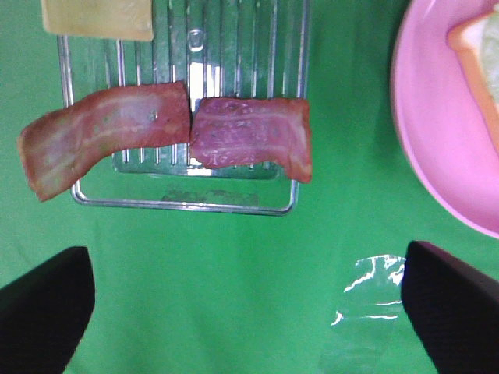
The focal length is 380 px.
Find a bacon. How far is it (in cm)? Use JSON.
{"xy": [59, 147], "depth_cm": 20.6}
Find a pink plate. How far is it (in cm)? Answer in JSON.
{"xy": [446, 142], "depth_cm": 26.0}
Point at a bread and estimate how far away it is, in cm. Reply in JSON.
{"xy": [465, 37], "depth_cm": 22.6}
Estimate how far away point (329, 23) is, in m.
0.248
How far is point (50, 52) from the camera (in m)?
0.254
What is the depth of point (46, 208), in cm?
28.2
